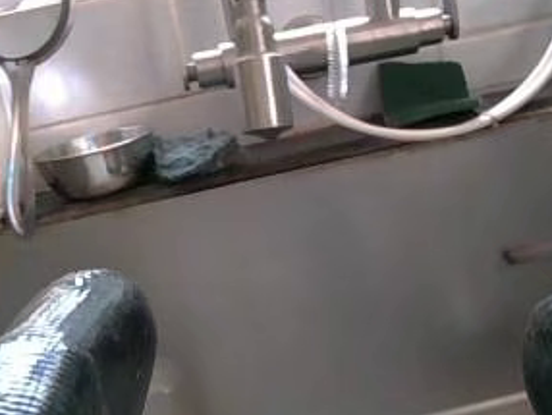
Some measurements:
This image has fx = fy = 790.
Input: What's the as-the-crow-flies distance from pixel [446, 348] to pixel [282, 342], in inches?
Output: 4.9 inches
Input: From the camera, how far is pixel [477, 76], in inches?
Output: 22.9 inches
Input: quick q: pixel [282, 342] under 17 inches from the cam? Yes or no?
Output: no
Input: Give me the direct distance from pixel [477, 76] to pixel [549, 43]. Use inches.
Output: 2.3 inches
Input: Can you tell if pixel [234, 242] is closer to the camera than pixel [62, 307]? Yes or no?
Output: no
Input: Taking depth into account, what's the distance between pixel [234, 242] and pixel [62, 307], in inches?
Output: 17.8 inches
